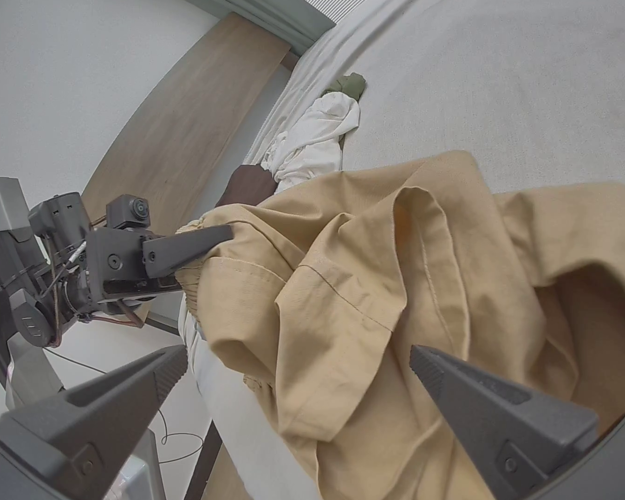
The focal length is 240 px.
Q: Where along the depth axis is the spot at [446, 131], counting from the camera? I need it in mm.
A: Around 196 mm.
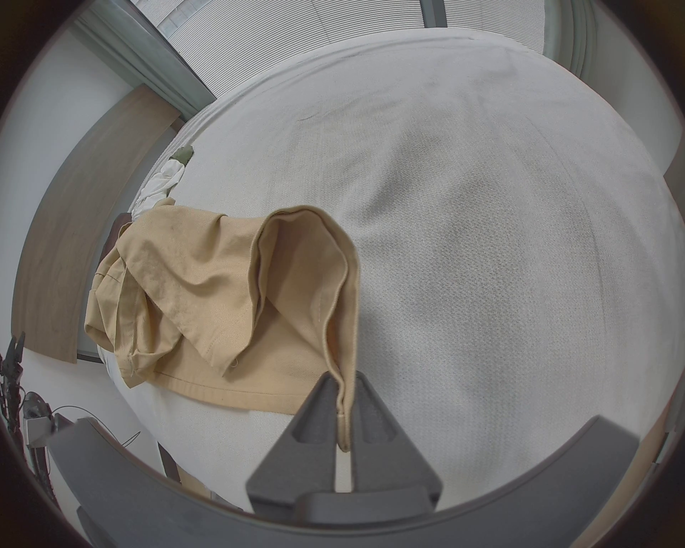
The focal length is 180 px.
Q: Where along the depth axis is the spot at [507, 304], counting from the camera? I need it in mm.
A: Around 80 mm.
